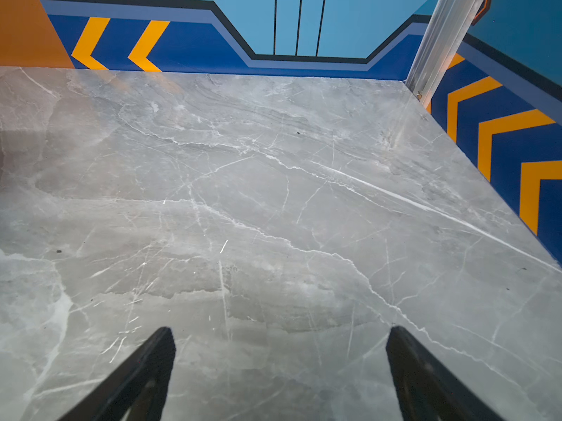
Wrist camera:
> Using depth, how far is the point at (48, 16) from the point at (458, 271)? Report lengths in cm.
approximately 58.1 cm
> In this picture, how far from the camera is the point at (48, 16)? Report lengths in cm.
approximately 33.8 cm
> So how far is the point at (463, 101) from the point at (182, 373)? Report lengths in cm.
approximately 47.0 cm
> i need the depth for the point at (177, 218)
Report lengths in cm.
approximately 20.0 cm
